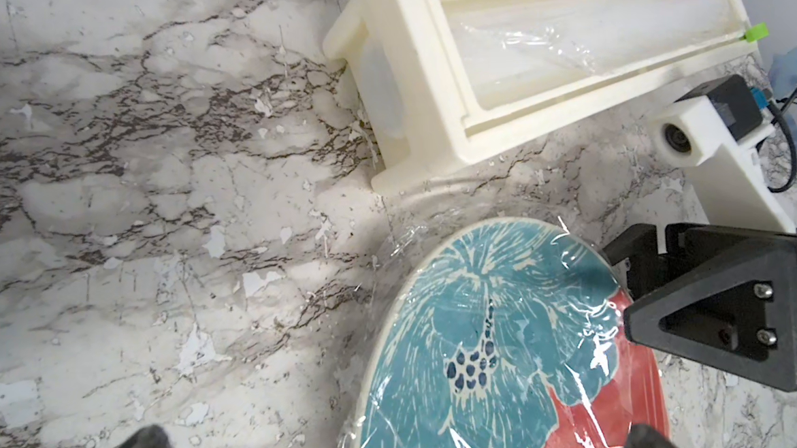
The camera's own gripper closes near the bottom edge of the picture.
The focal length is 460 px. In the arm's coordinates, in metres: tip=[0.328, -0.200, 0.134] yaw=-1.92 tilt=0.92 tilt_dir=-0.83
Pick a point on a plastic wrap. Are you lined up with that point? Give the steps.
Plastic wrap: pixel (506, 391)
Going straight down, the gripper lands at: (241, 394)
Error right in the image ≈ 0.137 m
Error up in the image ≈ -0.003 m
Image right, in the arm's axes = (cos(yaw), sin(yaw)) = (cos(-1.92), sin(-1.92)) = (-0.342, -0.940)
Image up, in the arm's axes = (-sin(yaw), cos(yaw)) = (0.940, -0.342)
Move = error right × image right + error up × image up = 0.137 × (-0.342, -0.940) + (-0.003) × (0.940, -0.342) = (-0.050, -0.128) m
Target = tip + move = (0.328, -0.200) + (-0.050, -0.128) = (0.278, -0.328) m
Distance to move = √((-0.050)² + (-0.128)²) = 0.137 m
Lined up (within 0.02 m)? 0.137 ≥ 0.02, so no
